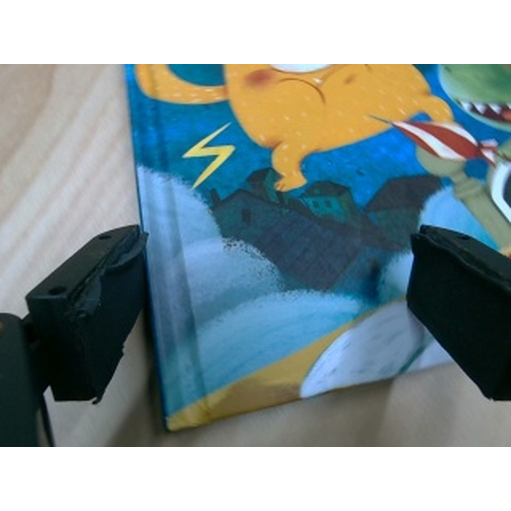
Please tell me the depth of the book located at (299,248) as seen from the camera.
10.2 centimeters
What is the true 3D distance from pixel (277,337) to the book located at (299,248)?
2.7 centimeters
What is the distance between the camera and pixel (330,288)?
9.8 centimeters
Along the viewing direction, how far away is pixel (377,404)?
9.9 centimeters
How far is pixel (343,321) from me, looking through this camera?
9.4 centimeters
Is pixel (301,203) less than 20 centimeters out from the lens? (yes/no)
yes
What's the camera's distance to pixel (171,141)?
11.2 centimeters
